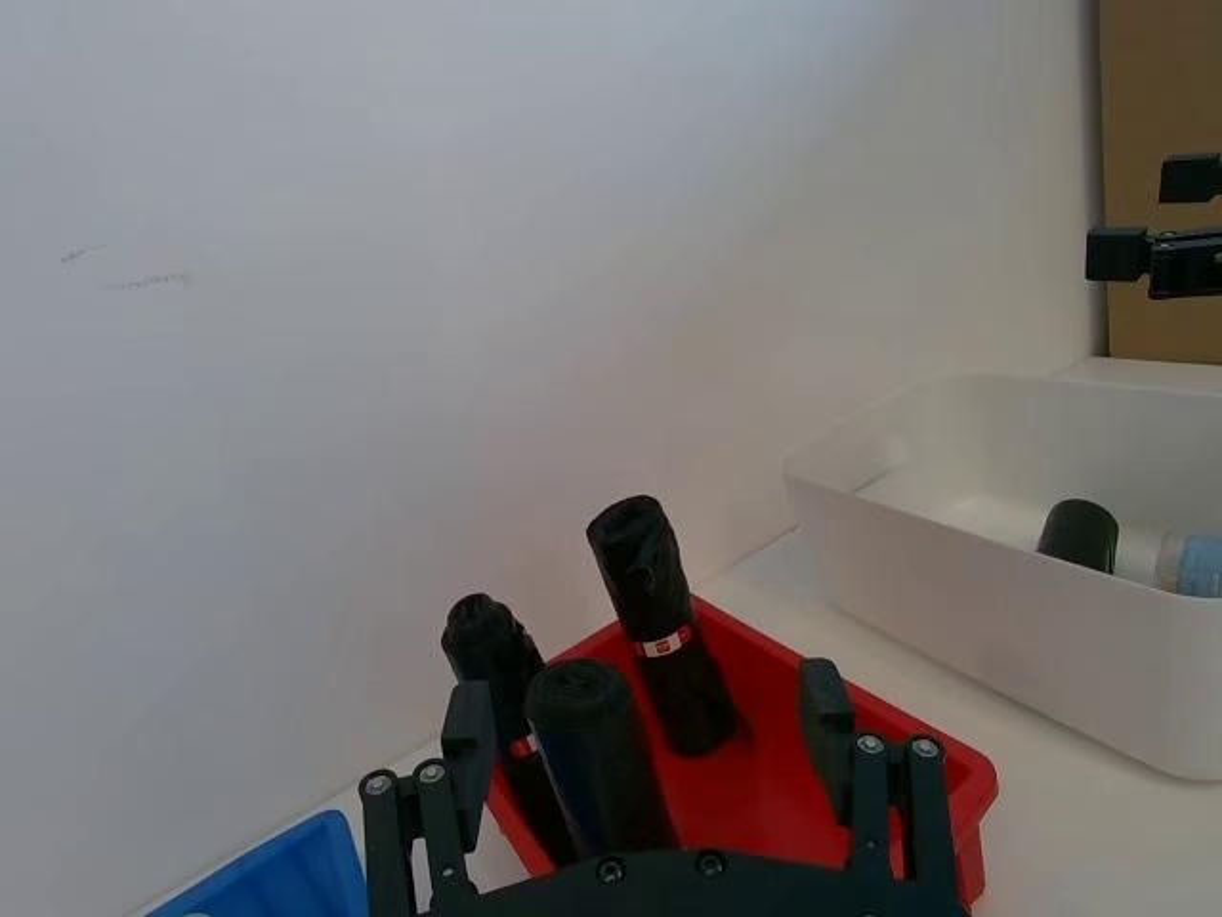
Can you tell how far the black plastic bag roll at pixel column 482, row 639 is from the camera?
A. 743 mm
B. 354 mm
B
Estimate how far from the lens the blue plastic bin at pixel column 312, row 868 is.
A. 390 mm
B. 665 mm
A
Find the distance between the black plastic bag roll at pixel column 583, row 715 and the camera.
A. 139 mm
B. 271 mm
B
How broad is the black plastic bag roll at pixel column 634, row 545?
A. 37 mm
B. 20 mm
A
